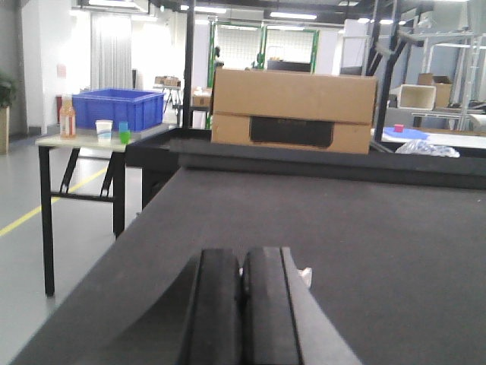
From end to end, how long is the big cardboard box at (274,109) in cm? Roughly is fine. Approximately 46 centimeters.
What does the big cardboard box at (274,109) measure across in cm? Roughly is fine. Approximately 22 centimeters.
